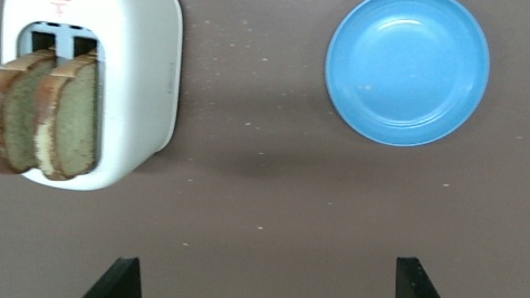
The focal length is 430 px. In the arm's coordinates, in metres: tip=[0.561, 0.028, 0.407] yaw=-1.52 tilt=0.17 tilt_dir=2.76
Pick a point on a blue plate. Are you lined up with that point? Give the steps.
Blue plate: at (408, 56)
Where the gripper would land: (311, 74)
Error right in the picture ~ 0.124 m
Error up in the picture ~ 0.024 m
Picture right, in the arm's axes = (cos(yaw), sin(yaw)) = (cos(-1.52), sin(-1.52)) = (0.051, -0.999)
Picture up, in the arm's axes = (-sin(yaw), cos(yaw)) = (0.999, 0.051)
Move = error right * picture right + error up * picture up = 0.124 * (0.051, -0.999) + 0.024 * (0.999, 0.051) = (0.030, -0.123) m
Goal = tip + move = (0.561, 0.028) + (0.030, -0.123) = (0.591, -0.095) m
Distance to move = sqrt(0.030**2 + (-0.123)**2) = 0.127 m
Lined up (within 0.02 m)? 0.127 >= 0.02, so no
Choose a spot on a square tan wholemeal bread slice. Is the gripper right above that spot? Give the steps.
Square tan wholemeal bread slice: at (7, 98)
Where the gripper would land: (311, 74)
Error right in the picture ~ -0.247 m
Error up in the picture ~ 0.023 m, ignoring height (the point only appears below the landing spot because of the viewpoint)
Picture right, in the arm's axes = (cos(yaw), sin(yaw)) = (cos(-1.52), sin(-1.52)) = (0.051, -0.999)
Picture up, in the arm's axes = (-sin(yaw), cos(yaw)) = (0.999, 0.051)
Move = error right * picture right + error up * picture up = -0.247 * (0.051, -0.999) + 0.023 * (0.999, 0.051) = (0.010, 0.248) m
Goal = tip + move = (0.561, 0.028) + (0.010, 0.248) = (0.571, 0.276) m
Distance to move = sqrt(0.010**2 + 0.248**2) = 0.248 m
Lined up (within 0.02 m)? 0.248 >= 0.02, so no
